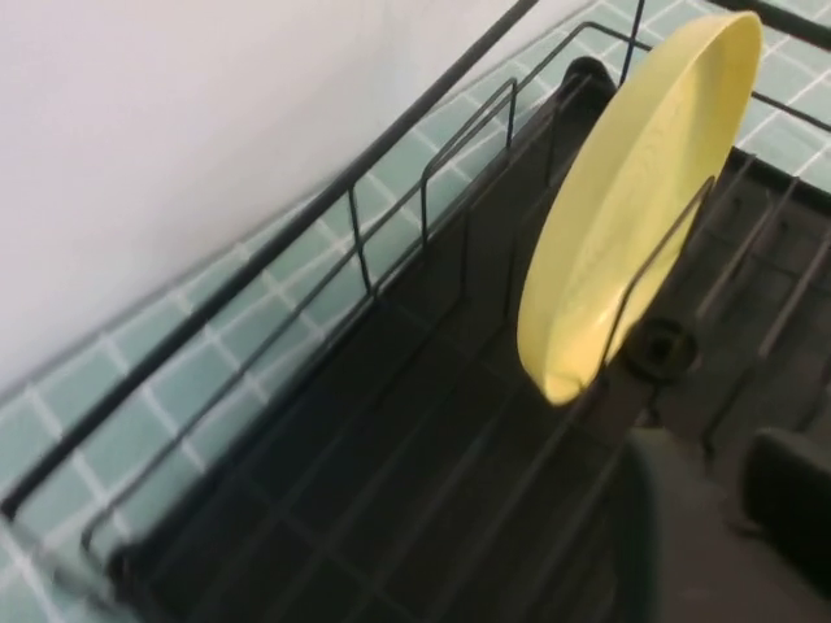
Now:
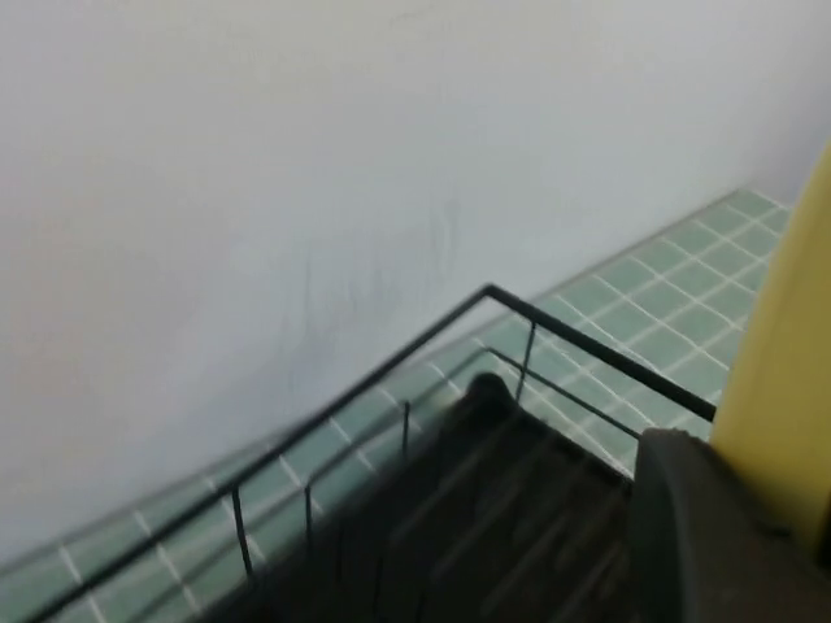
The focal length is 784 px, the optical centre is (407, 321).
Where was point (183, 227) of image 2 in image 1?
out of view
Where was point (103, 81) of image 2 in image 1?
out of view
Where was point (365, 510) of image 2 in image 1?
[470, 217]
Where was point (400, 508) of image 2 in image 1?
[506, 210]
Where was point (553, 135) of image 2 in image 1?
out of view
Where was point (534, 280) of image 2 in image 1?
out of view
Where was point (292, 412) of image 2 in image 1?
[374, 129]
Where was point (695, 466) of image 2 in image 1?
on the gripper
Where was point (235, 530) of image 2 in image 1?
[339, 252]
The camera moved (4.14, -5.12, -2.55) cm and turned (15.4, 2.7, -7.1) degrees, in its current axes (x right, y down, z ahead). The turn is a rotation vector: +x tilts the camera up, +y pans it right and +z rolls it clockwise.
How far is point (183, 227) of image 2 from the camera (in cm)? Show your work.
Match in image 1: out of view, so can't triangulate
Depth ≈ 39.6 cm
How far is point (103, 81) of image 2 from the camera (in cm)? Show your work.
Match in image 1: out of view, so can't triangulate
Depth ≈ 32.8 cm
